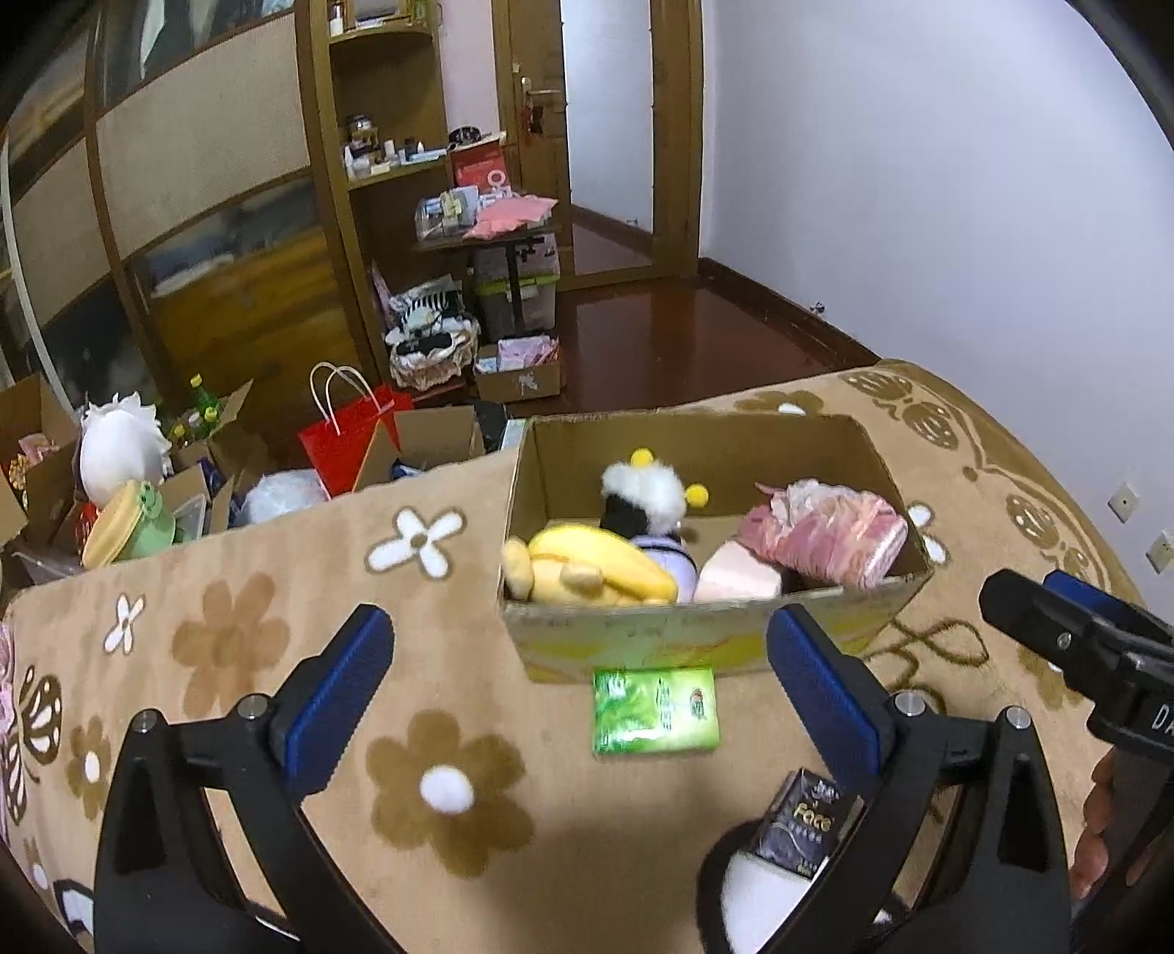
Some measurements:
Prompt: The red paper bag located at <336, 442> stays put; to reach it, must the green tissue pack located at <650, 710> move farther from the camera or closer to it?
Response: Farther

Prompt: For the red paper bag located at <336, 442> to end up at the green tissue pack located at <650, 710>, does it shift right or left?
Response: Right

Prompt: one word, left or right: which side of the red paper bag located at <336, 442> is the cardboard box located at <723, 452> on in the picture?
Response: Right

